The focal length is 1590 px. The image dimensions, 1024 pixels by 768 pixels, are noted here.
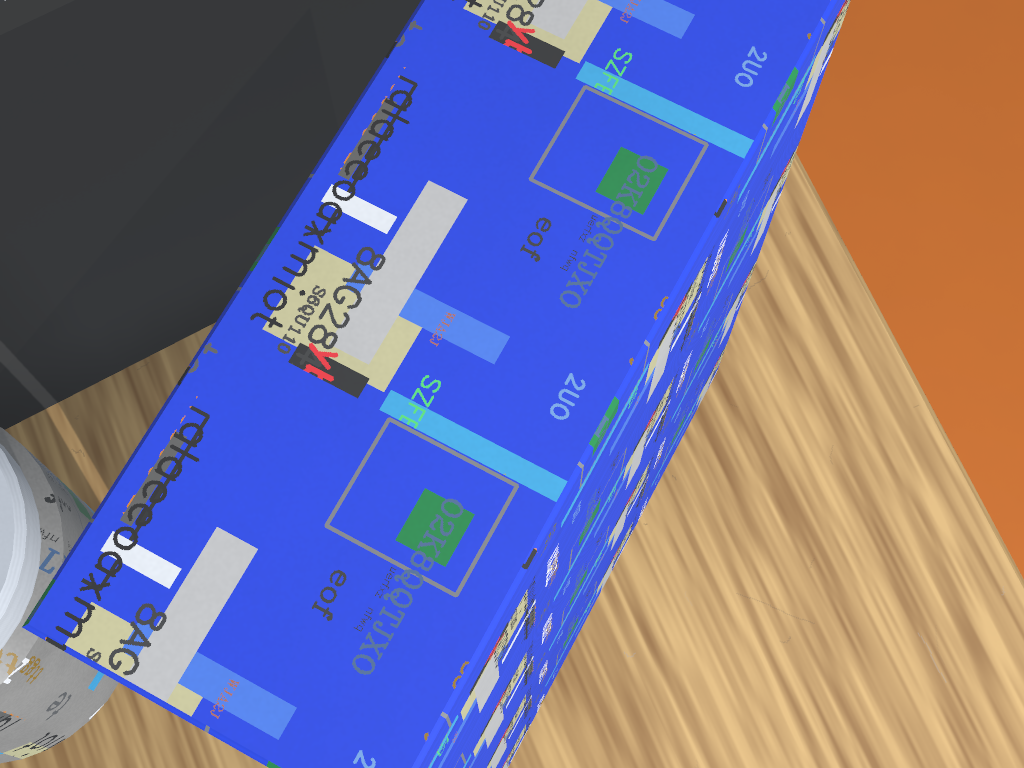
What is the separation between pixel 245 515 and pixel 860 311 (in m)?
0.283

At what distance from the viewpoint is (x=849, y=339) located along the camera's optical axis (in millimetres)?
462

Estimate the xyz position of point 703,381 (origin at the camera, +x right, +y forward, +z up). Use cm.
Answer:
(5.0, 41.5, 0.1)

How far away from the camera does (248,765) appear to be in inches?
16.76

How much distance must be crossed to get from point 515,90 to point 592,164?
1.7 cm

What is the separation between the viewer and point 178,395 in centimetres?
22.7

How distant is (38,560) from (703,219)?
0.189 m

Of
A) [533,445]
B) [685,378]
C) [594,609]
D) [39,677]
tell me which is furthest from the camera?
[594,609]

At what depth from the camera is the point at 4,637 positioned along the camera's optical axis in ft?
1.136

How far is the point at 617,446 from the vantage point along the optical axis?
0.857ft

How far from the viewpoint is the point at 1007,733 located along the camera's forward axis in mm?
427

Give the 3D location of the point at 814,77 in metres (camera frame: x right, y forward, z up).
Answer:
(0.053, 0.277, 0.053)

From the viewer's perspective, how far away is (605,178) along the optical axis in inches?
9.32

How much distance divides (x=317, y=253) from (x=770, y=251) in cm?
26.1

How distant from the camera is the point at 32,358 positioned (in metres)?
0.426

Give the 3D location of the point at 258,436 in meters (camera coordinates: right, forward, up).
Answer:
(-0.036, 0.225, -0.007)

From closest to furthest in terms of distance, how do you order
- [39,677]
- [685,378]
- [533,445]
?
[533,445], [685,378], [39,677]

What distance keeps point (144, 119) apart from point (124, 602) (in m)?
0.164

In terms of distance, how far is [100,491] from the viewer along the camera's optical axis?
45.0 centimetres

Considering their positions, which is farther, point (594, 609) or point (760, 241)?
point (594, 609)

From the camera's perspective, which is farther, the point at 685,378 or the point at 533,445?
the point at 685,378

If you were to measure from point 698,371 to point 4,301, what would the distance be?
170 mm

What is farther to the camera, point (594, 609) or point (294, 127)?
point (594, 609)
